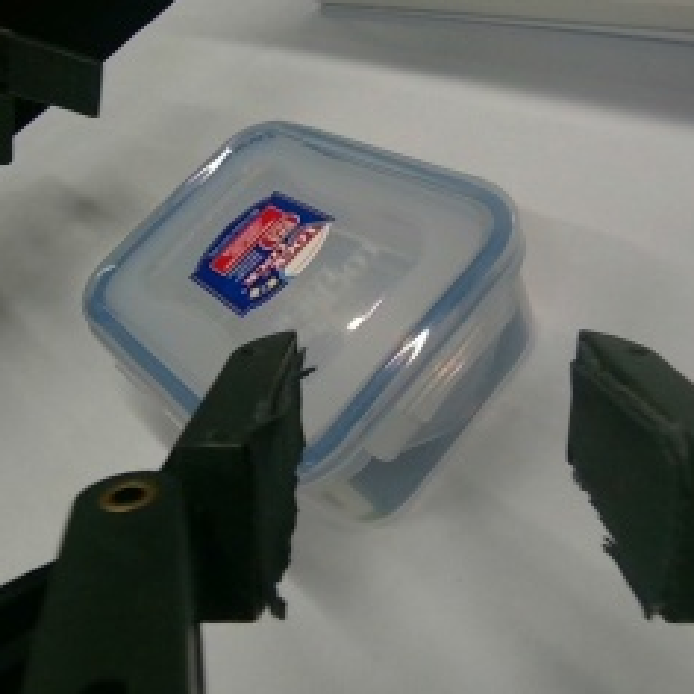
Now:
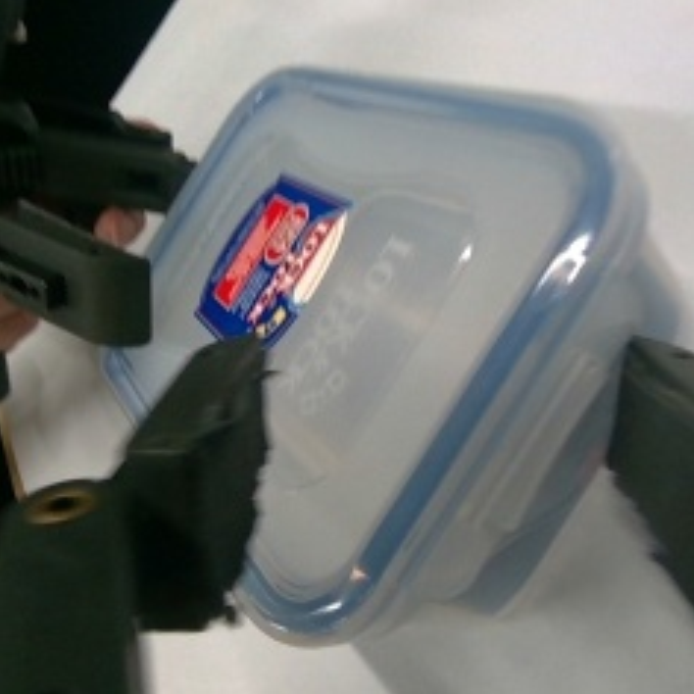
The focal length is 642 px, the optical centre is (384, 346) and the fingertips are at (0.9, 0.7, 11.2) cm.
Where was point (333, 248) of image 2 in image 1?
[319, 244]
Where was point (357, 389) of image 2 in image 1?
[333, 331]
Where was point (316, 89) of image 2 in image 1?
[305, 140]
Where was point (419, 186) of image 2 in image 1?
[388, 212]
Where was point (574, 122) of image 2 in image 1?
[492, 194]
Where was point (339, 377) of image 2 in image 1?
[321, 322]
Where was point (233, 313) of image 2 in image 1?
[229, 278]
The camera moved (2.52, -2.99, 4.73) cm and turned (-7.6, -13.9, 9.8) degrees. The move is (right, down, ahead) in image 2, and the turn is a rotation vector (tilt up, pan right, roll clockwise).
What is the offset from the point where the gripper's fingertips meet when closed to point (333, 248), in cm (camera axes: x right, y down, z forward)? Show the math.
In image 1: (319, 244)
Lens distortion: small
Without the rotation = (319, 244) rotated by (7.6, 13.9, -9.8) degrees = (451, 154)
Shift in x = 451 - 333 = 118 px
Pixels from centre = 451 - 384 = 67 px
Depth = (focal length · move right - pixels from centre · move ahead) / shift = (642 · 2.52 - 67 · 4.73) / 118 = (1617.84 - 316.91) / 118 = 1300.93 / 118 = 11.0 cm
Right of the camera = (x - centre x) · depth / focal length = (333 - 384) · 11.0 / 642 = -0.9 cm
Down from the camera = (y - centre y) · depth / focal length = (248 - 346) · 11.0 / 642 = -1.7 cm
From the fingertips = (right, down, depth) - fingertips = (-0.9, -1.7, 11.0) - (0.9, 0.7, 11.2) = (-1.8, -2.4, -0.2) cm
Between the fingers? no
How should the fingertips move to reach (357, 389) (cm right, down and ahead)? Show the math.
In image 1: (333, 331)
Lens distortion: small
Without the rotation = (333, 331) rotated by (7.6, 13.9, -9.8) degrees = (480, 240)
Shift in y = 240 - 389 = -149 px
Pixels from centre = 240 - 346 = -106 px
Depth = (focal length · move down - pixels from centre · move ahead) / shift = (642 · (-2.99) - (-106) · 4.73) / (-149) = (-1919.58 - (-501.38)) / (-149) = -1418.2 / (-149) = 9.5 cm
Right of the camera = (x - centre x) · depth / focal length = (357 - 384) · 9.5 / 642 = -0.4 cm
Down from the camera = (y - centre y) · depth / focal length = (389 - 346) · 9.5 / 642 = 0.6 cm
From the fingertips = (right, down, depth) - fingertips = (-0.4, 0.6, 9.5) - (0.9, 0.7, 11.2) = (-1.3, -0.1, -1.7) cm
Between the fingers? yes
